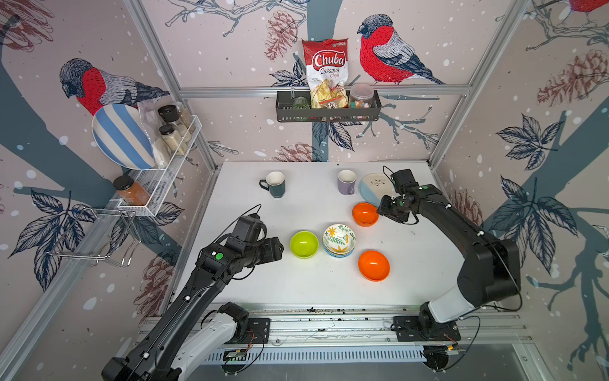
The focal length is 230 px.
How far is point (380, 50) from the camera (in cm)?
87.0
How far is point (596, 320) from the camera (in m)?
0.565
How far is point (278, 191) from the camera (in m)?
1.053
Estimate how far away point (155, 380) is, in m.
0.382
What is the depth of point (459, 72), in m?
0.915
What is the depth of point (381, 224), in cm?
99.6
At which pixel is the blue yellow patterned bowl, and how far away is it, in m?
(336, 255), 0.845 m
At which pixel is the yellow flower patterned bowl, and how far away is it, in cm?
(338, 239), 90.3 cm
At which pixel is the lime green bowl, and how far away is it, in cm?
(304, 244), 91.2 cm
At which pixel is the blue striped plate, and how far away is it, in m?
(119, 130), 0.676 m
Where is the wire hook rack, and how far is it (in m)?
(96, 234), 0.571 m
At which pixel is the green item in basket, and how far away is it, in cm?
(300, 103), 94.5 cm
